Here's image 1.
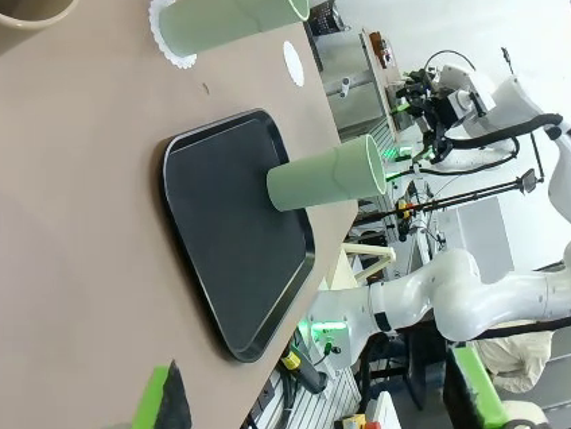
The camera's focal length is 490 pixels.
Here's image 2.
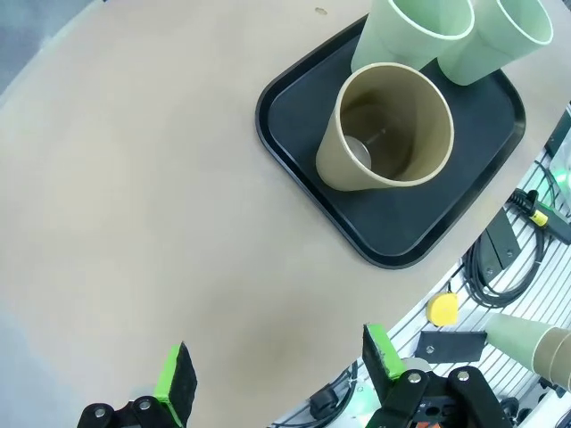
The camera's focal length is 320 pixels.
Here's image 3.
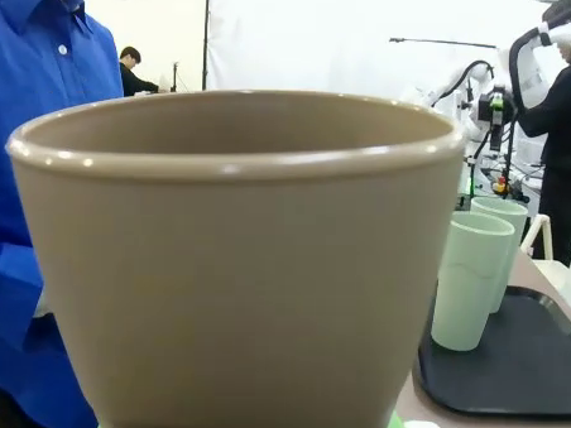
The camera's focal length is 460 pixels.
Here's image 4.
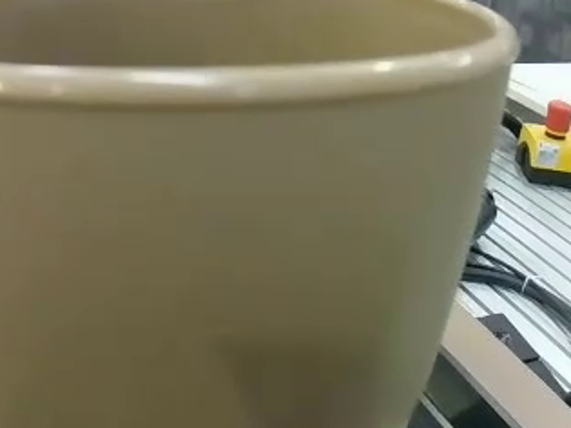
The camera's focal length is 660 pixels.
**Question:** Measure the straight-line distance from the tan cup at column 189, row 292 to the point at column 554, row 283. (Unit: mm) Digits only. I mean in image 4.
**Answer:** 620

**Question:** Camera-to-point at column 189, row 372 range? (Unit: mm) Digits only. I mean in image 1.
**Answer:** 444

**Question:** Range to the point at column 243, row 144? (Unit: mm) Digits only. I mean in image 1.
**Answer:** 658

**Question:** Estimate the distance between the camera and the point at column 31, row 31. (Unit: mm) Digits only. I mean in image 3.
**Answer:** 485

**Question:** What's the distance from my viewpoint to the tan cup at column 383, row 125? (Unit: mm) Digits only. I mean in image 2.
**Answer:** 308

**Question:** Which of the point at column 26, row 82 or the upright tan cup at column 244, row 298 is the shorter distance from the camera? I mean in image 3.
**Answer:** upright tan cup at column 244, row 298

